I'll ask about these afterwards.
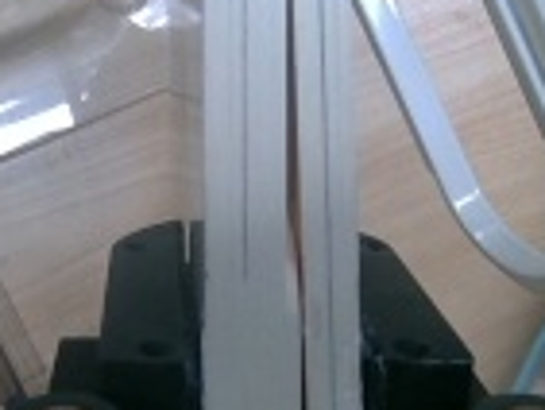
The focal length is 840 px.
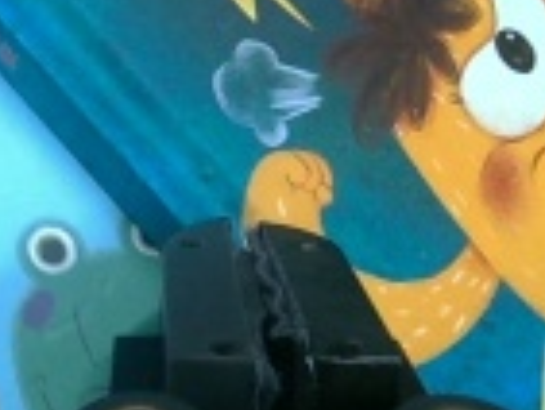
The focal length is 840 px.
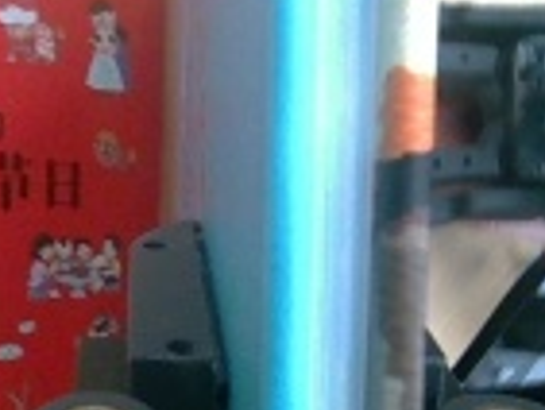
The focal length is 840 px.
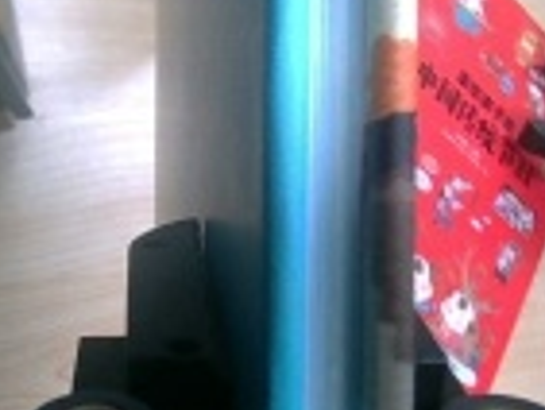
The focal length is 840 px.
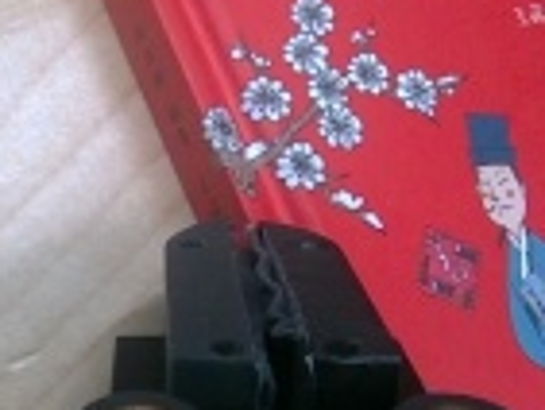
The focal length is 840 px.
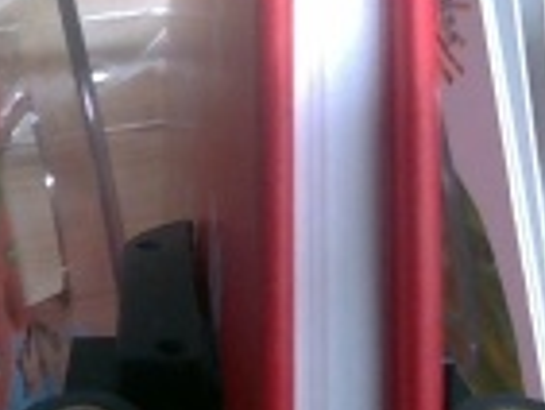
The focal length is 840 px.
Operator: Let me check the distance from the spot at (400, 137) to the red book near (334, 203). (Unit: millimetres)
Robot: About 7 mm apart.
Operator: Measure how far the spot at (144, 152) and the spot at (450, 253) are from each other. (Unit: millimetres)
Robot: Around 135 mm, point to point.
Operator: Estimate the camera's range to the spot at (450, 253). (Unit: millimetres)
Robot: 207 mm from the camera.
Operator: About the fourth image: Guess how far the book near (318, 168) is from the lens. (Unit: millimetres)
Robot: About 67 mm.
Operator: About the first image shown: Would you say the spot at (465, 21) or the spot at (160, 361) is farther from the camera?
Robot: The spot at (465, 21) lies farther out.
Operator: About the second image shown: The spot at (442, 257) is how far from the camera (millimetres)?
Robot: About 125 mm.
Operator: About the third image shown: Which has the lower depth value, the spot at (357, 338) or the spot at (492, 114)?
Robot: The nearer one is the spot at (357, 338).
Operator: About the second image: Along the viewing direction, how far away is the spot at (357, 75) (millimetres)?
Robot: It's about 132 mm away.
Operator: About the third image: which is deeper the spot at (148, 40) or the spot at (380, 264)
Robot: I think the spot at (148, 40).
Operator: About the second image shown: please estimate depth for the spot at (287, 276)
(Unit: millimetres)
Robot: Close to 88 mm.
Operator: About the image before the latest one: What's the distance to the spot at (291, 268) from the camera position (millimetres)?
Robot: The spot at (291, 268) sits about 87 mm away.
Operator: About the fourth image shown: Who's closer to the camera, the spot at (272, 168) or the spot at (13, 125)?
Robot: That would be the spot at (272, 168).
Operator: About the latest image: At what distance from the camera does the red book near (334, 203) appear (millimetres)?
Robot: Somewhere near 65 mm.
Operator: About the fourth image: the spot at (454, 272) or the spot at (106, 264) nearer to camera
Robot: The spot at (106, 264), it seems.
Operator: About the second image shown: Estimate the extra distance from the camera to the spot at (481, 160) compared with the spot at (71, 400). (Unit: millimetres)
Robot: The gap is 39 mm.
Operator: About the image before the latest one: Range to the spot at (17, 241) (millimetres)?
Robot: It's about 103 mm away.
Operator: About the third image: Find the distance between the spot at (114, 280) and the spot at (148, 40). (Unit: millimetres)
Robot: The distance is about 84 mm.
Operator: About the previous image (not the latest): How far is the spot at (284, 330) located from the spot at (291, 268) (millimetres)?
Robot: 10 mm
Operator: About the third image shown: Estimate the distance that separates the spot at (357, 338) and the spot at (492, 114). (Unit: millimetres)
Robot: About 255 mm apart.
